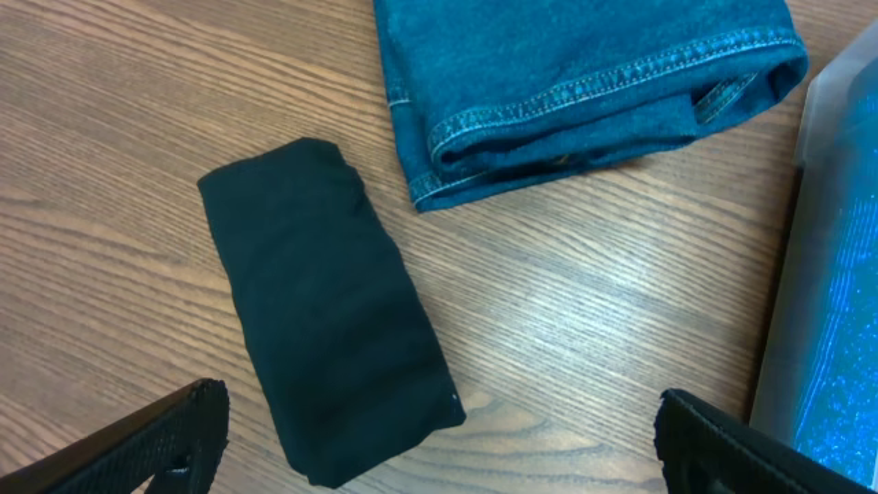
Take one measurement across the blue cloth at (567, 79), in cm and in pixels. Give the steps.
Real size ≈ 21.4 cm
Endpoints: (390, 107), (801, 44)
Size in the image = √((801 - 390)² + (107 - 44)²) = 416 px
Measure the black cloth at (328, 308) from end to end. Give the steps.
Real size ≈ 18.6 cm
Endpoints: (270, 151), (384, 460)
Size in the image = √((384 - 270)² + (460 - 151)²) = 329 px
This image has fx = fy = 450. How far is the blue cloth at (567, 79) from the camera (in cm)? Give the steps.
Distance from the camera = focal length · real size / size in the image = 450 · 21.4 / 416 = 23.1 cm
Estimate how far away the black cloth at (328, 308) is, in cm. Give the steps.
Distance from the camera = focal length · real size / size in the image = 450 · 18.6 / 329 = 25.4 cm
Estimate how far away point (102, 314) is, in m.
0.287
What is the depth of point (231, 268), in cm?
26.0
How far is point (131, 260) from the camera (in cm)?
29.3
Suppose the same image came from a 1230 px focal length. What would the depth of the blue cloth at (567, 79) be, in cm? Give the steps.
Distance from the camera = focal length · real size / size in the image = 1230 · 21.4 / 416 = 63.3 cm
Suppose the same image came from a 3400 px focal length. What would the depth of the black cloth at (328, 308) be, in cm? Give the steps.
Distance from the camera = focal length · real size / size in the image = 3400 · 18.6 / 329 = 192.2 cm
